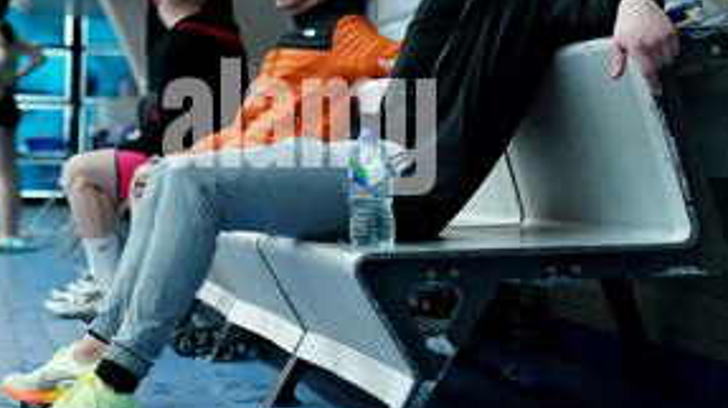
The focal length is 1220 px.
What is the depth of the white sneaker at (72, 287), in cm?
454.5
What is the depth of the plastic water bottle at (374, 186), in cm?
247.7
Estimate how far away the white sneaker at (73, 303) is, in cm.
428.5
